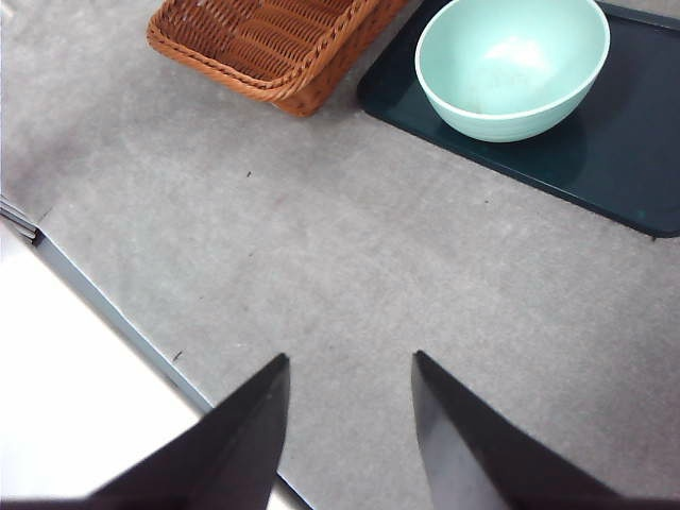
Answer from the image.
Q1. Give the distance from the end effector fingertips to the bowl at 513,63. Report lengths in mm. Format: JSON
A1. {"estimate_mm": 324}

